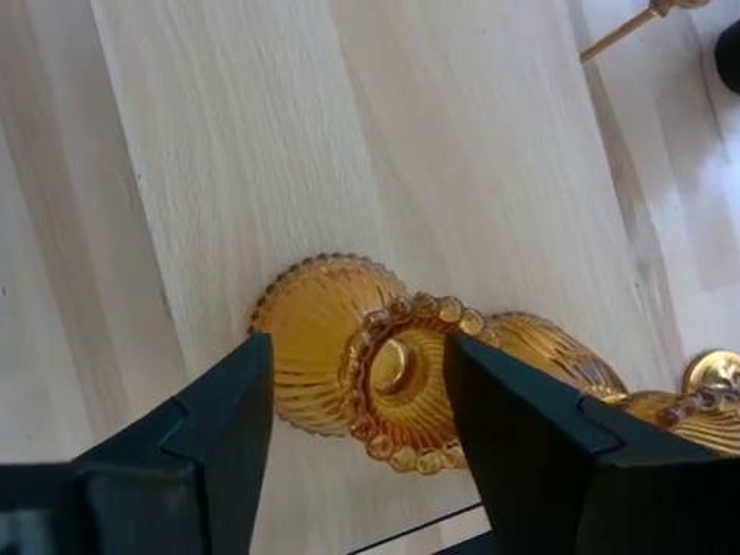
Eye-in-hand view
Prompt: The spot at pixel (544,375) vs the amber cup at pixel (395,380), which is nearer the lens?
Response: the spot at pixel (544,375)

Prompt: Estimate how far the amber cup at pixel (395,380) lies from the spot at pixel (706,235) in the physical scene.
Response: 394mm

Prompt: Report the depth difference of the spot at pixel (39,338) with respect to the spot at pixel (581,378).
Response: 108mm

Prompt: Where along the depth axis is the spot at pixel (449,201), counting from the camera?
Response: 209mm

Prompt: So how far is the spot at pixel (581,378) from the spot at pixel (390,122)?
Response: 120mm

Prompt: what is distance between the spot at pixel (544,375) and the spot at pixel (680,185)
Response: 415mm

Prompt: Work out how far the spot at pixel (449,201) is from the spot at pixel (39,338).
Response: 259mm

